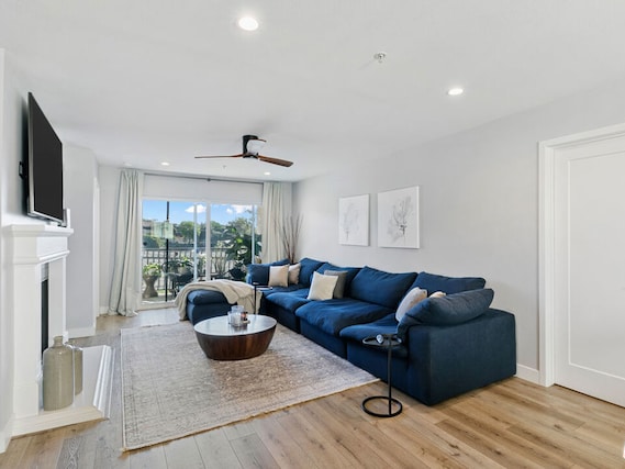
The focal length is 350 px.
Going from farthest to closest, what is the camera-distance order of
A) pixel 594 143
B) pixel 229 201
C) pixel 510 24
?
pixel 229 201 > pixel 594 143 > pixel 510 24

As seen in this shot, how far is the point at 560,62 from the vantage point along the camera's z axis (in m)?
2.25

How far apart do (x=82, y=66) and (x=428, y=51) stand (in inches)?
89.9

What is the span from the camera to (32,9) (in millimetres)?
1847

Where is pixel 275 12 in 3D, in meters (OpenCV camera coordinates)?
(-0.19, -1.13, 1.80)

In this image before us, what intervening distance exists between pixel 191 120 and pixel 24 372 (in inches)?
95.8

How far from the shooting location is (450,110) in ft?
10.3

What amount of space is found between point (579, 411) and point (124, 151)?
561 cm

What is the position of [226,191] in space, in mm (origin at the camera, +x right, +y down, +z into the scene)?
(-1683, -845, 7009)

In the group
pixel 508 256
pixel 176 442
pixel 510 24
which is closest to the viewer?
pixel 510 24

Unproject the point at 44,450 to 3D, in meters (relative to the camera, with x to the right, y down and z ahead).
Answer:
(-1.64, 1.33, 2.22)

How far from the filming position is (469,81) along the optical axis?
8.37 feet

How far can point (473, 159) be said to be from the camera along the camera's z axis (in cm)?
363

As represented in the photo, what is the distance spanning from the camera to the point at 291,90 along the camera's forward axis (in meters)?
2.77

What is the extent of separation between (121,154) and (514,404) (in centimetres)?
543

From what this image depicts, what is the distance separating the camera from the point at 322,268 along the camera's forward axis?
19.1 feet

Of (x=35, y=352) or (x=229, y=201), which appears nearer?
(x=35, y=352)

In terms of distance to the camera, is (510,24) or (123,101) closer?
(510,24)

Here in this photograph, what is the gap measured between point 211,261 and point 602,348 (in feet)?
19.7

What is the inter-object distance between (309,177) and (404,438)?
5.30m

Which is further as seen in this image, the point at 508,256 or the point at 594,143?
the point at 508,256

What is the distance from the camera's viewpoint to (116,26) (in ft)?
6.43

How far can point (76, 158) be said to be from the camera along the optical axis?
4655mm
